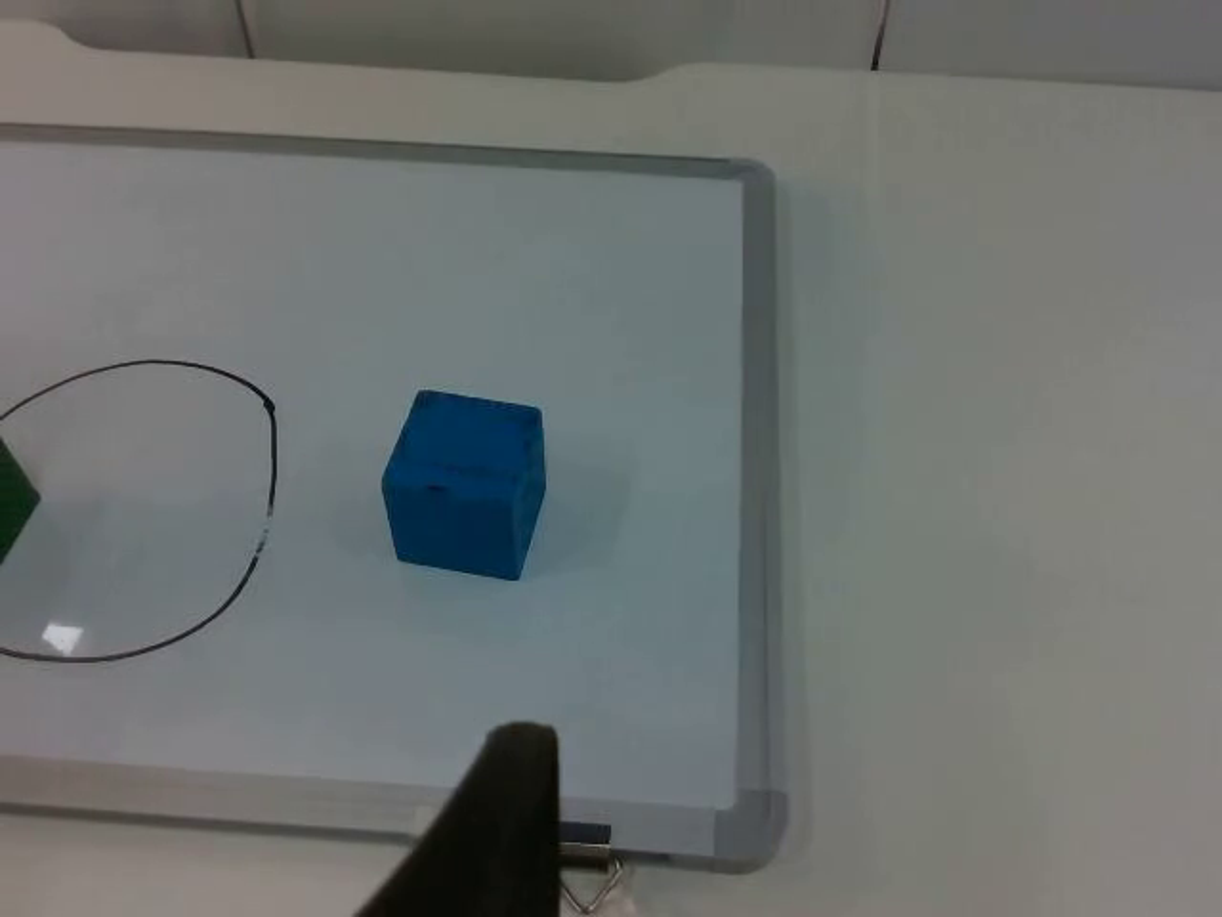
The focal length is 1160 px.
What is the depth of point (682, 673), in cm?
43.3
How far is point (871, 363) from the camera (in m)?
0.546
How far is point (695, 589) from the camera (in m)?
0.458
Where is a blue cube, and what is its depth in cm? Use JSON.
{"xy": [466, 484], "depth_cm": 42.4}
